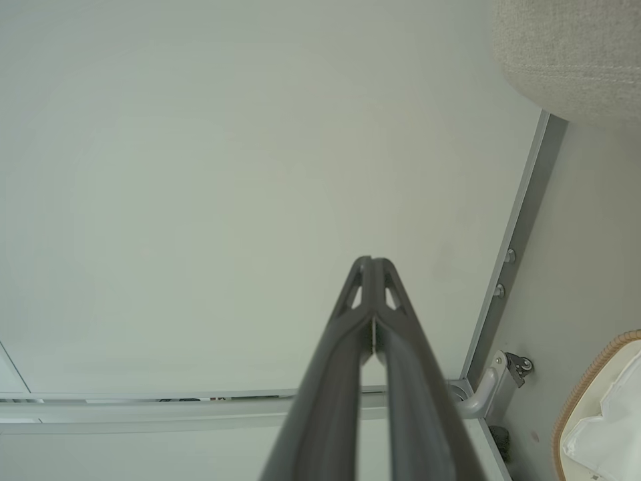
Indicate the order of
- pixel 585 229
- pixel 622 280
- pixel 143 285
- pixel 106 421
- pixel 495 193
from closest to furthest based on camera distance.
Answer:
1. pixel 622 280
2. pixel 585 229
3. pixel 495 193
4. pixel 143 285
5. pixel 106 421

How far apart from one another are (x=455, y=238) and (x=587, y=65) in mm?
539

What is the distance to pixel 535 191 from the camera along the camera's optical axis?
0.680m

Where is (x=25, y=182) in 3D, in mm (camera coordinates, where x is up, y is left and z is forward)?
(104, 528, 633)

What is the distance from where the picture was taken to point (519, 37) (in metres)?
0.242

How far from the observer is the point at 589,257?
0.532 m

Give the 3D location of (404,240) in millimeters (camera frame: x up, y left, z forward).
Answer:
(0, -183, 697)

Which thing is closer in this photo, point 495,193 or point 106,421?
point 495,193

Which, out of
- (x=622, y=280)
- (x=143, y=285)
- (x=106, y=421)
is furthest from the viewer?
(x=106, y=421)

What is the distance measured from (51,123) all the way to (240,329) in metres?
0.530

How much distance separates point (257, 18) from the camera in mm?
519

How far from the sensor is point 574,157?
0.572 metres

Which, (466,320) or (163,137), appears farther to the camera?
(466,320)

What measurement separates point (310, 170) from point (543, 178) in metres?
0.504

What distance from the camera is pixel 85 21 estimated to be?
1.705 ft

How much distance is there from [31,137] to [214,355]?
0.569 meters

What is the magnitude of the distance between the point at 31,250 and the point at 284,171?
0.527 m

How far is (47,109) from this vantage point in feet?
1.891

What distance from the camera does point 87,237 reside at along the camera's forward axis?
2.251 feet

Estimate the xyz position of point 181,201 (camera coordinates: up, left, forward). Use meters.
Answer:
(0.074, 0.259, 0.653)

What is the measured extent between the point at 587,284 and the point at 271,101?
65.3 centimetres

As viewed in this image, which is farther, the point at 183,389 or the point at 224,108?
the point at 183,389

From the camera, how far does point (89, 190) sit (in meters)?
0.641
